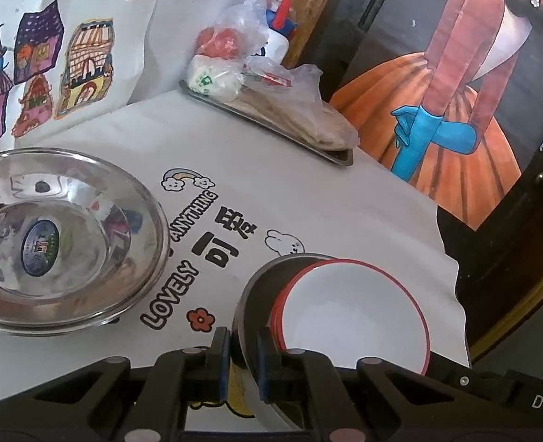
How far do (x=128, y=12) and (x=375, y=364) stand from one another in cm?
39.6

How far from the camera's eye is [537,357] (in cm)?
65.6

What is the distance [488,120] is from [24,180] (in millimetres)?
1030

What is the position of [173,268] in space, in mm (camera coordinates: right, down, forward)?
(-69, 33, 242)

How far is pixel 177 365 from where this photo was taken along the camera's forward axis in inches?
3.47

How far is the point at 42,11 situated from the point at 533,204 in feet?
3.98

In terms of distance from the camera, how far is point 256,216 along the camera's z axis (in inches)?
13.44

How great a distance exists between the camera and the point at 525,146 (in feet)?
2.69

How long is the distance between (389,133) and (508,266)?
569mm

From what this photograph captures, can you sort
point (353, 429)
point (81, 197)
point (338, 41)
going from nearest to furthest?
point (353, 429), point (81, 197), point (338, 41)

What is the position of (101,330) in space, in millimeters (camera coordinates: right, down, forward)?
(-97, 62, 177)

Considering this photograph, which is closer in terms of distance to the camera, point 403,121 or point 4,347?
point 4,347

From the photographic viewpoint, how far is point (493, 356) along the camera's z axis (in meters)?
0.83

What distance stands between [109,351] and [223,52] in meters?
0.48

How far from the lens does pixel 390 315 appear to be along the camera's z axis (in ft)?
0.60

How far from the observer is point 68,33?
0.24 metres

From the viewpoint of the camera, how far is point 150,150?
1.155 feet

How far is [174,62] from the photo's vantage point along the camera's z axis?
488mm

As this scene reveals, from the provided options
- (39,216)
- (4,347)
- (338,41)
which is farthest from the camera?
(338,41)

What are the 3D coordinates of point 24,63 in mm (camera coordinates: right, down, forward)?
(-195, -134, 211)

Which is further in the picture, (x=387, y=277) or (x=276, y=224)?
(x=276, y=224)

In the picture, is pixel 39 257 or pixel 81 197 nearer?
pixel 39 257

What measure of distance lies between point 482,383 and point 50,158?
31.6cm
